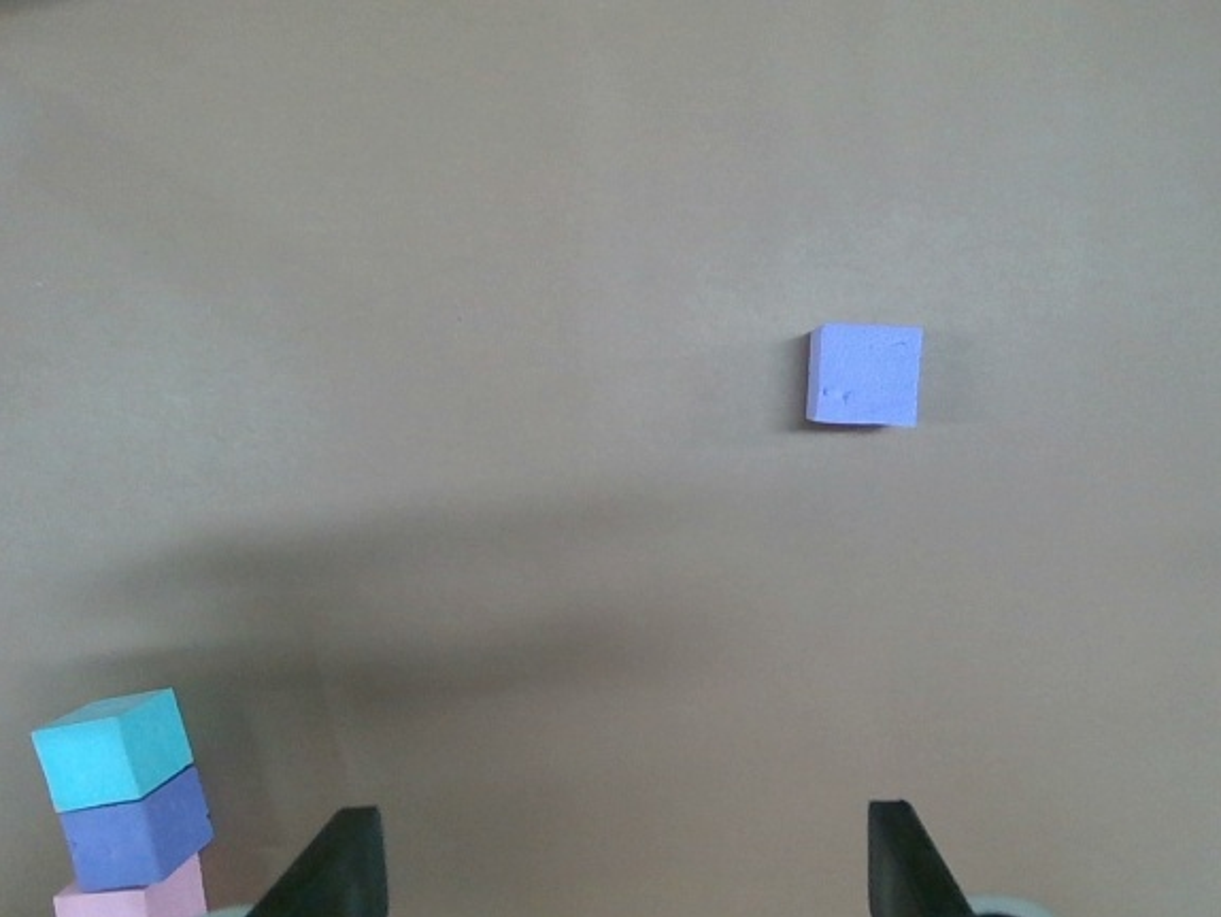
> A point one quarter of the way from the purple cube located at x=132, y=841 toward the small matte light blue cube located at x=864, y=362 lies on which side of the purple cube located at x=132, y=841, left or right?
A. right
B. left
A
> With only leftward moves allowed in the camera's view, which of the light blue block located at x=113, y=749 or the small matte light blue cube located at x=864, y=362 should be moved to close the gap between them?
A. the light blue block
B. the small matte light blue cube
B
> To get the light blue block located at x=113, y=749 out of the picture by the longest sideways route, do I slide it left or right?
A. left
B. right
B
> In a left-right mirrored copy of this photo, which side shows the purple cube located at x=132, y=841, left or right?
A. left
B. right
B
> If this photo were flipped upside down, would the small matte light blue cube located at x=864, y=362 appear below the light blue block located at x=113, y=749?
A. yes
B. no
A
